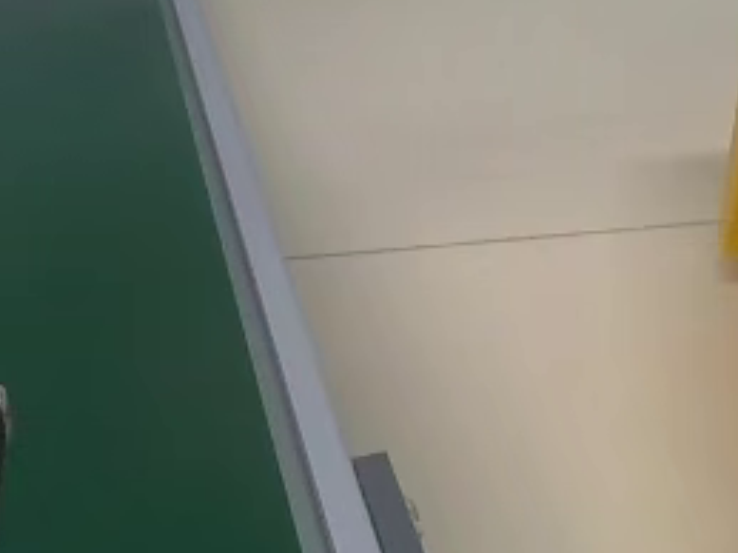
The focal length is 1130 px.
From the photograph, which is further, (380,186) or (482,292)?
(380,186)

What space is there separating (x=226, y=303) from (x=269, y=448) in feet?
0.12

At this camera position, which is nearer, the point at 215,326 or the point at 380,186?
the point at 215,326

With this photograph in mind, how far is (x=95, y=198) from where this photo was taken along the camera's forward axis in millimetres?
220

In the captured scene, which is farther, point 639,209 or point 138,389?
point 639,209

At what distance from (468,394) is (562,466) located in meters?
0.03

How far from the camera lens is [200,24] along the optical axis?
280mm

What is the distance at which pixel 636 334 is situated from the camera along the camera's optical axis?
27.8cm

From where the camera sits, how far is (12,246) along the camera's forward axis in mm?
209

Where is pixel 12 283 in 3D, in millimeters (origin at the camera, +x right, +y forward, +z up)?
(-64, 200, -1)

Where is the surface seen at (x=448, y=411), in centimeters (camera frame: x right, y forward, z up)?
(1.8, 26.3, -3.2)

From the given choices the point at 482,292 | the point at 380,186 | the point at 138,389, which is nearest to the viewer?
the point at 138,389

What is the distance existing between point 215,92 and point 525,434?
0.10 meters

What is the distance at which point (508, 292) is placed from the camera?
0.30 metres

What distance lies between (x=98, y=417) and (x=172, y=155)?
7.5cm

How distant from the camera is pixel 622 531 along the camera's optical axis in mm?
230

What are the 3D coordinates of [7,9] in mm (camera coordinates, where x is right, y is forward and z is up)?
(-96, 296, 71)

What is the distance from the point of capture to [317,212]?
334 millimetres

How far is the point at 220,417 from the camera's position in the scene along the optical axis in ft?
0.55

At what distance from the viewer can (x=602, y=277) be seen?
0.973 ft

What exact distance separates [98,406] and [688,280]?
0.17m

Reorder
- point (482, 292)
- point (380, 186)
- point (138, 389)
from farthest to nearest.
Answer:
1. point (380, 186)
2. point (482, 292)
3. point (138, 389)

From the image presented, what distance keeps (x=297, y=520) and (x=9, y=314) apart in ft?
0.23
